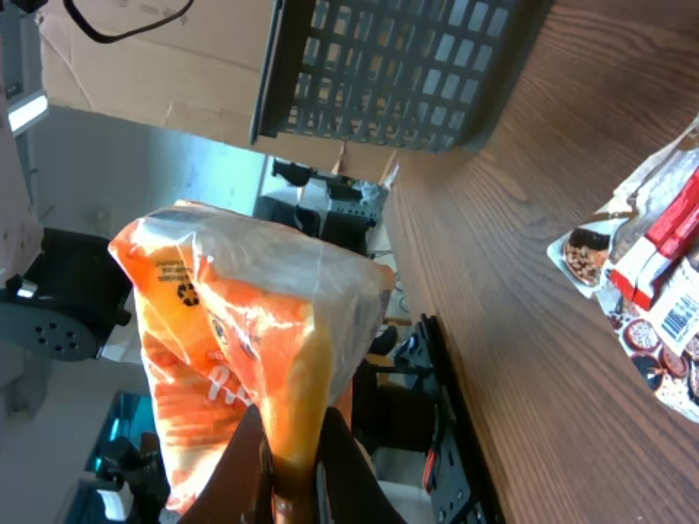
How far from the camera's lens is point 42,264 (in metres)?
0.348

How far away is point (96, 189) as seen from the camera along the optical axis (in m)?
4.443

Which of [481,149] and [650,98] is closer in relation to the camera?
[650,98]

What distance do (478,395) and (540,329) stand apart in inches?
4.21

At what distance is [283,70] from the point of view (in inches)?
20.16

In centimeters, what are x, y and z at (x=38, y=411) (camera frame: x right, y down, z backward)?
(-272.5, 131.2, -385.7)

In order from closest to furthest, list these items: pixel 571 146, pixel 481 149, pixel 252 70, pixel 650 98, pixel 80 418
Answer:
1. pixel 650 98
2. pixel 571 146
3. pixel 481 149
4. pixel 252 70
5. pixel 80 418

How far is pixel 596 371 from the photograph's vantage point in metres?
0.350

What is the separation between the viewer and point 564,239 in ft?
1.169

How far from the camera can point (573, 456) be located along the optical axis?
1.149ft

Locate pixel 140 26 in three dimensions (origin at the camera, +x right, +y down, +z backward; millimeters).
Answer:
(-400, -450, -859)

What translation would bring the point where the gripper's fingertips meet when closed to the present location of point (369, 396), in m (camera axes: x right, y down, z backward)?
(0.028, 0.098, -0.375)

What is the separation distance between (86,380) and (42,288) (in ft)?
15.044

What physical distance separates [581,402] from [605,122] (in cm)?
22.0

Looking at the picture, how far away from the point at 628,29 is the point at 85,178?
16.196 feet

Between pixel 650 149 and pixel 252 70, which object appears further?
pixel 252 70

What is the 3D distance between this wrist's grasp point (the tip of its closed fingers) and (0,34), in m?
0.305

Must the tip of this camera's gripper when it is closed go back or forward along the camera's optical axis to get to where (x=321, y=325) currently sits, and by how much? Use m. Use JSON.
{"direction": "back", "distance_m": 0.017}

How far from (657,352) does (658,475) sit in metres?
0.076

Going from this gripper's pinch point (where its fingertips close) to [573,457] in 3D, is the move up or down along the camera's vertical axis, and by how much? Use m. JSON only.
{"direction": "down", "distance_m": 0.104}

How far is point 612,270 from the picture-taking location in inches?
12.08

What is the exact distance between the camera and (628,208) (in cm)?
32.9

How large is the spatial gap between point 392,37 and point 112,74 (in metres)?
0.667

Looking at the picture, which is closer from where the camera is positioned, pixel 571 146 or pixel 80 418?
pixel 571 146

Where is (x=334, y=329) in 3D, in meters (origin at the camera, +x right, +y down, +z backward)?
(-0.003, 0.011, -0.079)

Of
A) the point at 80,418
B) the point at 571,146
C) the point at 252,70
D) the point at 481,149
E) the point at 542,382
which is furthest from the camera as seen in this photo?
the point at 80,418

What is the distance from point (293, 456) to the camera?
75 millimetres
